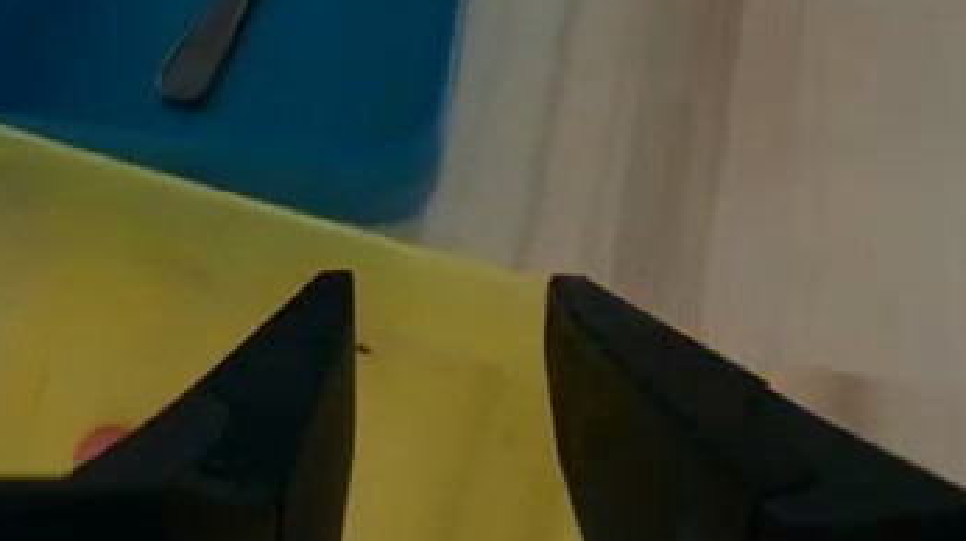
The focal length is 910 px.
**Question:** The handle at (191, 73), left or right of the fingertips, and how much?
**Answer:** 7.5 cm left

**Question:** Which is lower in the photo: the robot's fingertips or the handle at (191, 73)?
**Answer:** The robot's fingertips

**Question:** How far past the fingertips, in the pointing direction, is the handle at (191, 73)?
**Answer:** Approximately 18.5 cm

